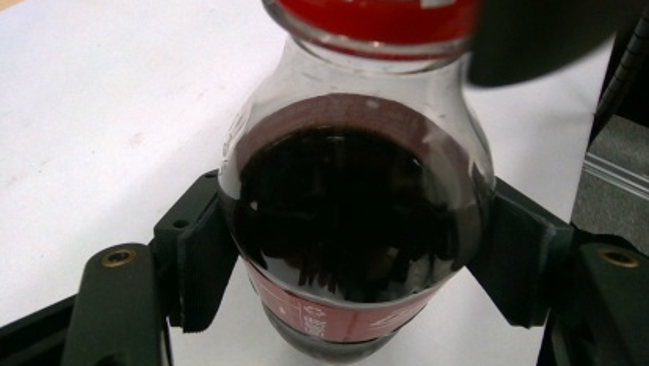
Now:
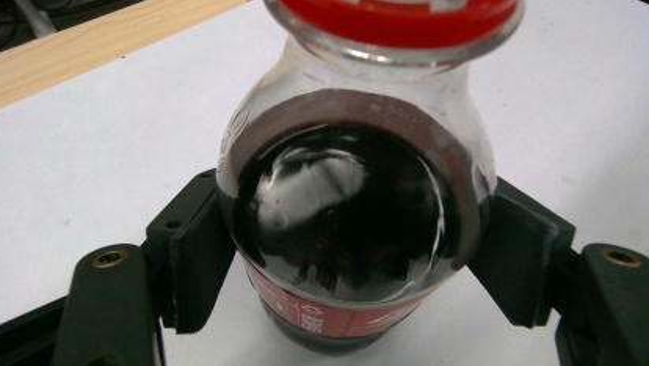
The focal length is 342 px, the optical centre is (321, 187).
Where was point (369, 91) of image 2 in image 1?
moved
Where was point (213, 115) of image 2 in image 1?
[41, 64]
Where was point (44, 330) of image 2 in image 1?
on the gripper
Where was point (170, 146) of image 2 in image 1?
[4, 90]
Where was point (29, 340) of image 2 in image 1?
on the gripper
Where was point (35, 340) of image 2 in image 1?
on the gripper
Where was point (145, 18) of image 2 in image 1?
out of view
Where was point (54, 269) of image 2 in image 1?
out of view
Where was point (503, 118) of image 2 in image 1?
[271, 31]
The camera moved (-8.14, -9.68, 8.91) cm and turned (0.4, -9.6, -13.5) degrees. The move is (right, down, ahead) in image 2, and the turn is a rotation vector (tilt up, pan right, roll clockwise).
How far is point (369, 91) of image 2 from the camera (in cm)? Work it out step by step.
Same point in image 1: it moved, so can't triangulate
Depth by eye ≈ 6.5 cm
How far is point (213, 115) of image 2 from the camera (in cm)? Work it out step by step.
Same point in image 1: (41, 64)
Lens distortion: small
With the camera's turn undone = (41, 64) rotated by (-0.4, 9.6, 13.5) degrees = (157, 30)
Parallax in y = 30 − 115 = -85 px
Pixels from centre = 30 − 187 = -157 px
Depth = (focal length × move down − pixels from centre × move ahead) / parallax = (342 × (-9.68) − (-157) × 8.91) / (-85) = (-3310.56 − (-1398.87)) / (-85) = -1911.69 / (-85) = 22.5 cm
